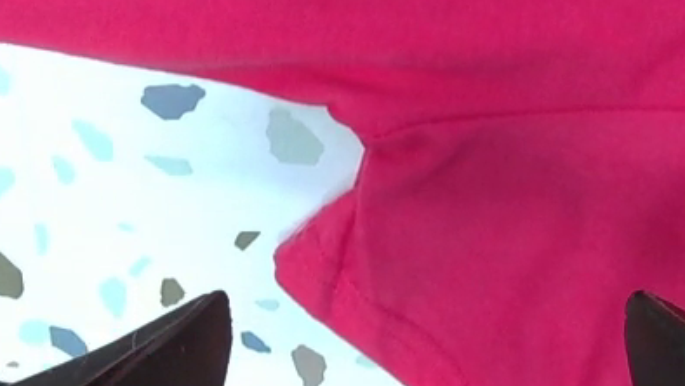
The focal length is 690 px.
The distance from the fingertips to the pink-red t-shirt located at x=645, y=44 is 9.6 cm.
